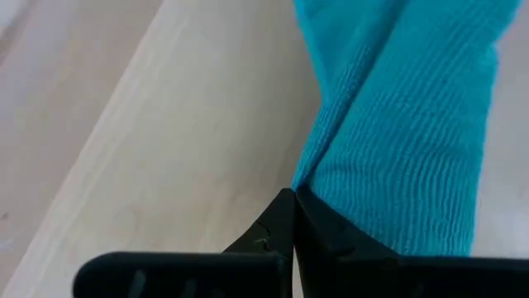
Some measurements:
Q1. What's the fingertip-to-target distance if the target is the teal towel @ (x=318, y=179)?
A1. 1.5cm.

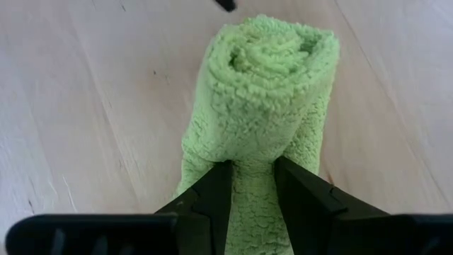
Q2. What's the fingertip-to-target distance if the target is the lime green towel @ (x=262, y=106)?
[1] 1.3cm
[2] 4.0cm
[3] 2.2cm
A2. [2]

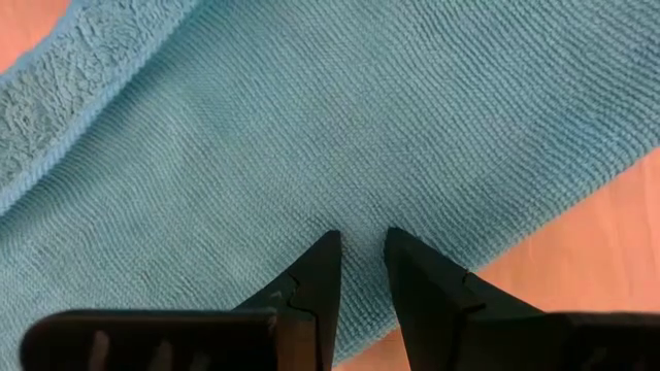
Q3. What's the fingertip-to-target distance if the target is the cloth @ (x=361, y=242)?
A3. 0.7cm.

